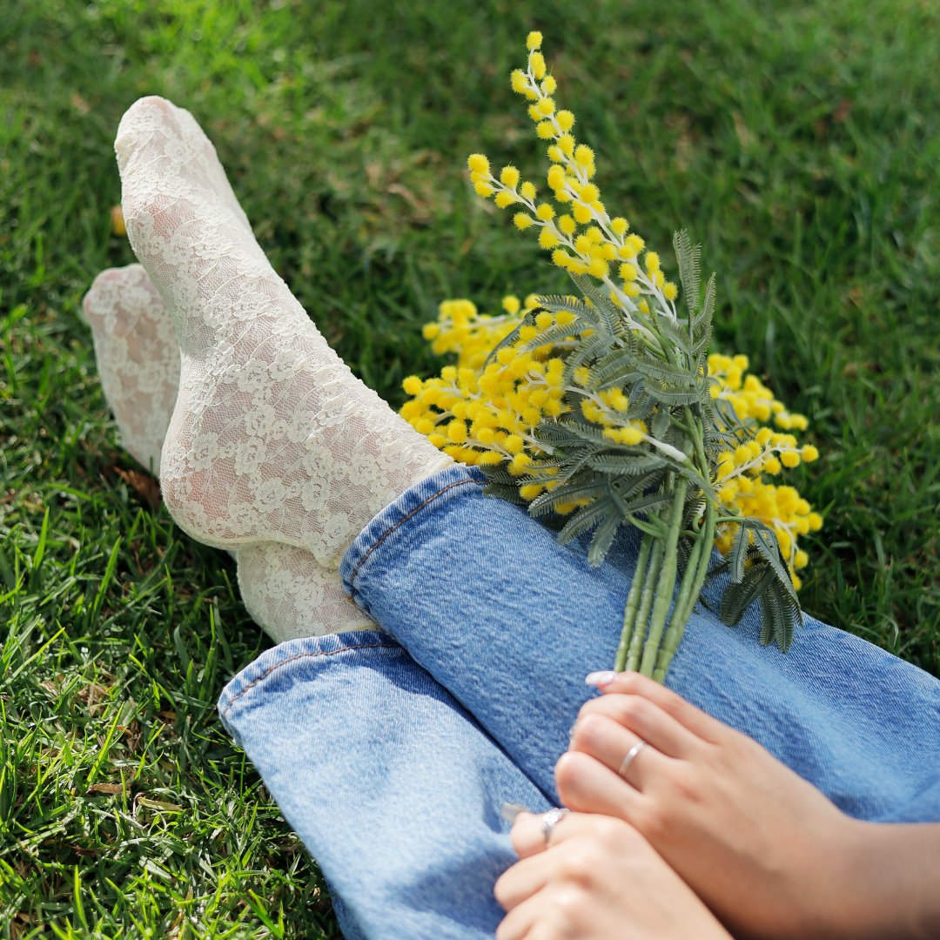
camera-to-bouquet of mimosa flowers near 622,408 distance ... 73 centimetres.
